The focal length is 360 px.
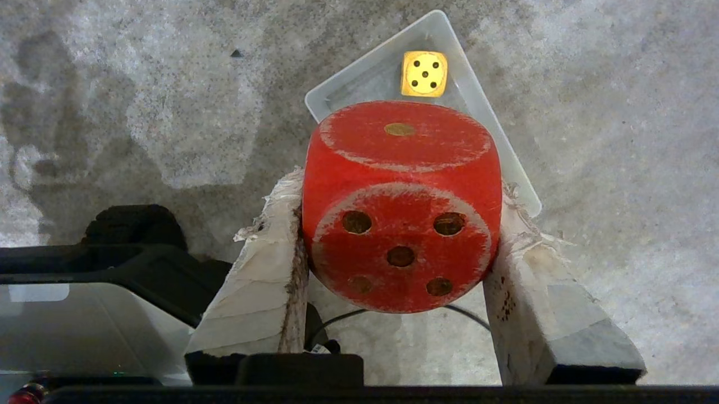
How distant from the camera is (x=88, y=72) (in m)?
0.490

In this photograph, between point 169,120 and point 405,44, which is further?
point 169,120

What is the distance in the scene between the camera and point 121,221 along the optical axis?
1.544ft

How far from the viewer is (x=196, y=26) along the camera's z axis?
1.530 feet

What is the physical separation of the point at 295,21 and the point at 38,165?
17.28 inches

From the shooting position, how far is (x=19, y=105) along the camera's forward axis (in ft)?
1.666

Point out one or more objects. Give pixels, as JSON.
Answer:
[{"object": "red die", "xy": [401, 205]}]

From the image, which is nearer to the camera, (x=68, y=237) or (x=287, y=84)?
(x=287, y=84)

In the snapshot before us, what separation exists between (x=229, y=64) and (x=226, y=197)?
0.186 meters

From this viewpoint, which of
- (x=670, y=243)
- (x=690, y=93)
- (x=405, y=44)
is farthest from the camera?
(x=670, y=243)

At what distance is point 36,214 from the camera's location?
55.7 centimetres

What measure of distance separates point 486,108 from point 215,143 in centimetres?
36.4

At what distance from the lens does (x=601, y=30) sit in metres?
0.448

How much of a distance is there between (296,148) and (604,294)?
52.6 centimetres

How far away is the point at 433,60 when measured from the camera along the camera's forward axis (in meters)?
0.415

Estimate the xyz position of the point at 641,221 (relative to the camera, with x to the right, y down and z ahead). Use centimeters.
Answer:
(41.4, 2.3, 52.7)

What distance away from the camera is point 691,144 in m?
0.490

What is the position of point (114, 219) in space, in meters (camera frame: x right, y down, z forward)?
(-0.325, 0.018, 0.477)
